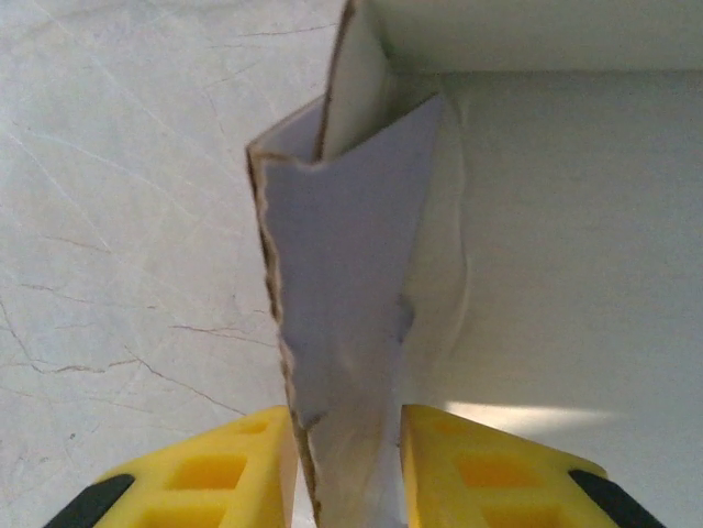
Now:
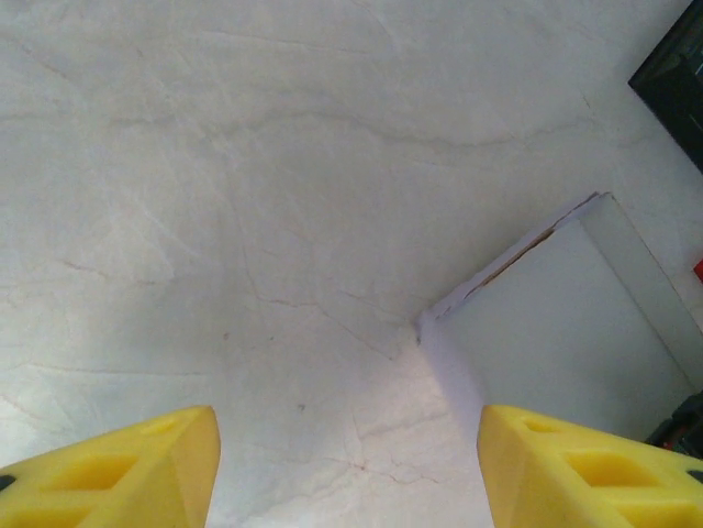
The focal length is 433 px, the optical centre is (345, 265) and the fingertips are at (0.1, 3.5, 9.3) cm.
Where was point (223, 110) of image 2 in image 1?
out of view
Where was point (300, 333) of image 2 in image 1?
[119, 418]
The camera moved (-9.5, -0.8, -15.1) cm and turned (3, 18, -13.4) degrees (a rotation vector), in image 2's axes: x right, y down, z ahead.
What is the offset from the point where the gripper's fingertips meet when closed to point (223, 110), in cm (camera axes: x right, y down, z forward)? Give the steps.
In image 1: out of view, so can't triangulate
Depth: about 25.3 cm
Right of the camera = (x - centre x) * depth / focal length = (223 - 345) * 25.3 / 433 = -7.1 cm
Down from the camera = (y - centre y) * depth / focal length = (110 - 265) * 25.3 / 433 = -9.1 cm
Offset = (right, down, depth) - fingertips = (-7.1, -9.1, 25.3) - (0.1, 3.5, 9.3) = (-7.2, -12.6, 16.0) cm
Is that point where the fingertips would close? no
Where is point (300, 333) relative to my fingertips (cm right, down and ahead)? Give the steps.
In image 1: (119, 418)
Lens distortion: small
With the camera's turn undone = (119, 418) rotated by (-3, -18, 13.4) degrees = (-150, 398)
Parallax in x = -150 - 300 = -450 px
Pixels from centre = -150 - 345 = -495 px
Depth = (focal length * move right - pixels from centre * move ahead) / parallax = (433 * (-9.5) - (-495) * (-15.1)) / (-450) = (-4113.5 - 7474.5) / (-450) = -11588 / (-450) = 25.8 cm
Right of the camera = (x - centre x) * depth / focal length = (300 - 345) * 25.8 / 433 = -2.7 cm
Down from the camera = (y - centre y) * depth / focal length = (333 - 265) * 25.8 / 433 = 4.1 cm
Offset = (right, down, depth) - fingertips = (-2.7, 4.1, 25.8) - (0.1, 3.5, 9.3) = (-2.8, 0.6, 16.5) cm
Is that point where the fingertips would close? no
